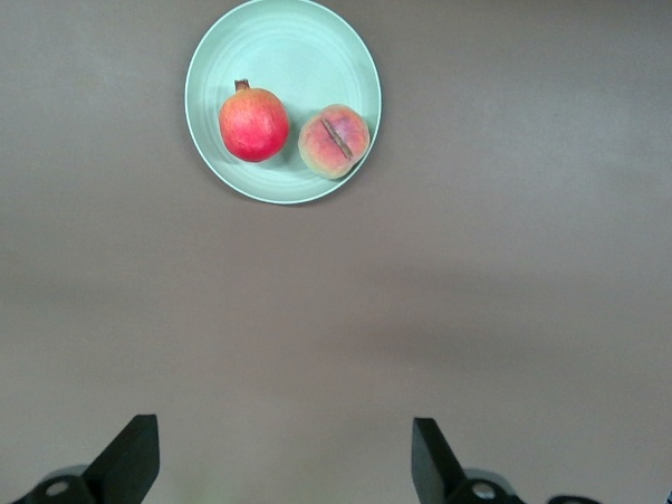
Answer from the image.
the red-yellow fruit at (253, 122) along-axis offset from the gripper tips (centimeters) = 30.9
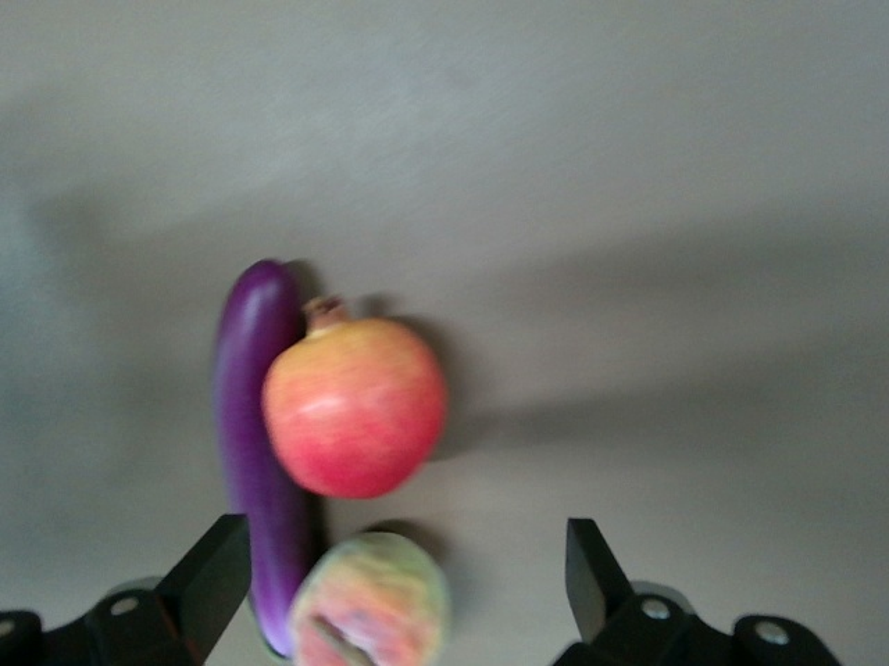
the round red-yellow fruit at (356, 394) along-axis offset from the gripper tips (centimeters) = 4.3
